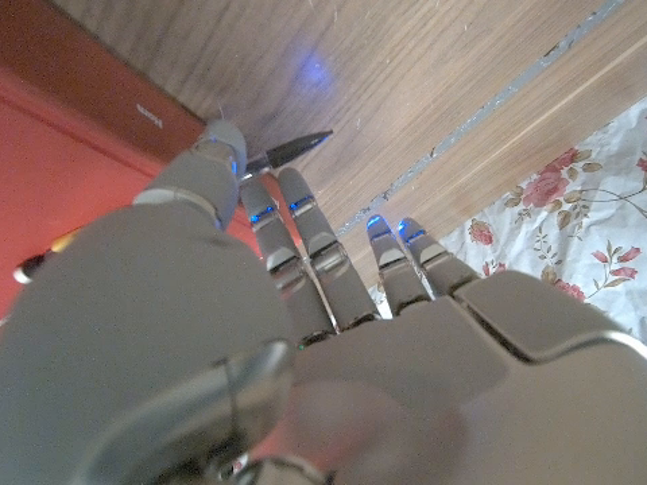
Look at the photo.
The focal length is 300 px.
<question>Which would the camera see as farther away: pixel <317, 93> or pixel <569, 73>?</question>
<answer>pixel <569, 73></answer>
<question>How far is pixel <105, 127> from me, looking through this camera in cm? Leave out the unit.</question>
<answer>11.5</answer>
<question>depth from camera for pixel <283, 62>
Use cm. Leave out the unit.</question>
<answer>15.4</answer>
